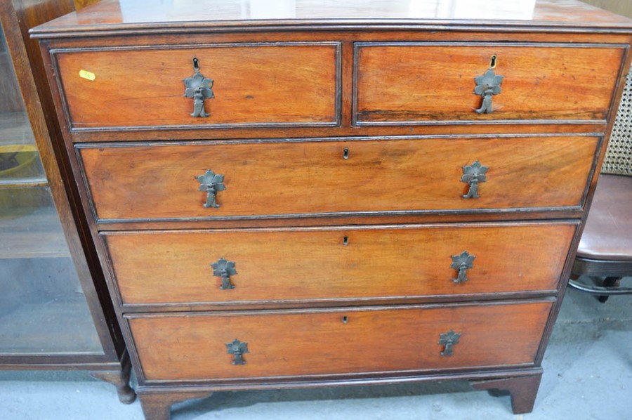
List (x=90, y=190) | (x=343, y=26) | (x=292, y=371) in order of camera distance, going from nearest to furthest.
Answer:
(x=343, y=26)
(x=90, y=190)
(x=292, y=371)

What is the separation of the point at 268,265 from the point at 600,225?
1.08 m

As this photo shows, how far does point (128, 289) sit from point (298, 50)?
0.81 meters

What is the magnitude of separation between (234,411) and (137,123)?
1081 mm

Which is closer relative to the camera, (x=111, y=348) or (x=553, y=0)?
(x=553, y=0)

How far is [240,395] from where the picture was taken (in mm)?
1673

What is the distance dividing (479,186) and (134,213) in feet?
2.94

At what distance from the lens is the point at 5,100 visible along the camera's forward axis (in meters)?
1.29

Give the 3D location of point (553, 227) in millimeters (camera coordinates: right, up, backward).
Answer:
(648, -47, -1245)

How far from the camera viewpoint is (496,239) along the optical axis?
126 cm

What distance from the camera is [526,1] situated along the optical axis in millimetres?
1219

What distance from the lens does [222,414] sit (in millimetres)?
1611

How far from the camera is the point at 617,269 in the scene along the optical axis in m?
1.40

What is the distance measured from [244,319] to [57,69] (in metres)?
0.81

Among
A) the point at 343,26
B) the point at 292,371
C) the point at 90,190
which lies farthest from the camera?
the point at 292,371

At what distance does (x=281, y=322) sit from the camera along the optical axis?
1373 mm

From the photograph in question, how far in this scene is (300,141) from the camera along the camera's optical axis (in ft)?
3.59

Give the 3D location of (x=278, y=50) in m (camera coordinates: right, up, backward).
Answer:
(-0.08, 0.35, -1.00)

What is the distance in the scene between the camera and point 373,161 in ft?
3.71

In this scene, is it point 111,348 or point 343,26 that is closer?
point 343,26

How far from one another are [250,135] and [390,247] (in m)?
0.49

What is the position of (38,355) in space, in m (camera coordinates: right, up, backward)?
(-0.94, -0.49, -1.55)

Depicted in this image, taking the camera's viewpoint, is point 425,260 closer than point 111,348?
Yes
